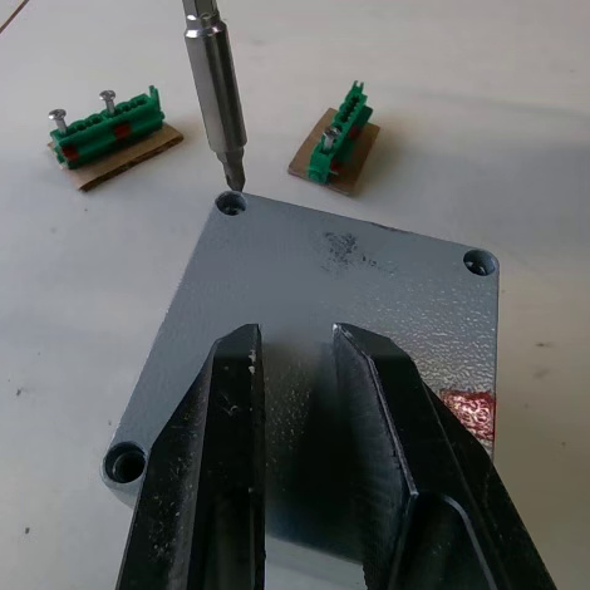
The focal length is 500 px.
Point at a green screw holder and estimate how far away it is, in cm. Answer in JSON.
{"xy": [93, 137], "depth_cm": 19.6}
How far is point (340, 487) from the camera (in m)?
0.086
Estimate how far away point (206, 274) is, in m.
0.114
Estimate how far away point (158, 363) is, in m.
0.102
